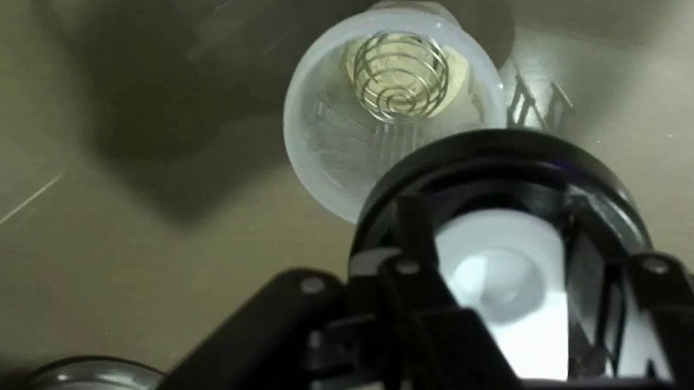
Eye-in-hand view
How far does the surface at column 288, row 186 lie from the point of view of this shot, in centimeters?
42.5 cm.
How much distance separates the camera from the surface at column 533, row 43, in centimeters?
36.5 cm.
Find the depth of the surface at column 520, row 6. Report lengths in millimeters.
358 mm.
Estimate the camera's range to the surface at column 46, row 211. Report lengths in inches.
18.0 in.
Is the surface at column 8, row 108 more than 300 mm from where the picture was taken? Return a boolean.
True
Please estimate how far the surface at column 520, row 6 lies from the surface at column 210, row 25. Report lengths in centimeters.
18.0 cm.
